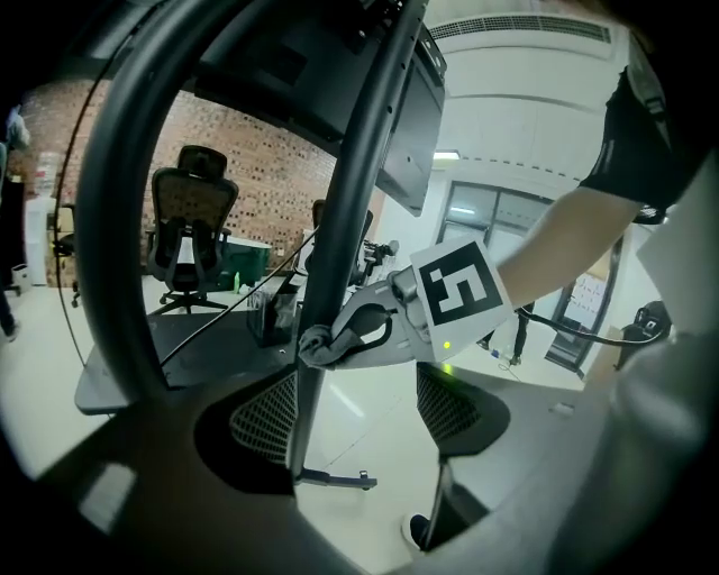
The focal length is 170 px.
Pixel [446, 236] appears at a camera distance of 3.17 m.
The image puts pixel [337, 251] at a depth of 0.18 m.
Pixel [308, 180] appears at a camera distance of 2.43 m.
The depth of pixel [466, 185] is 2.86 m.
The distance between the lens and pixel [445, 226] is 3.16 m.
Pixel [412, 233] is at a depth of 3.39 m.
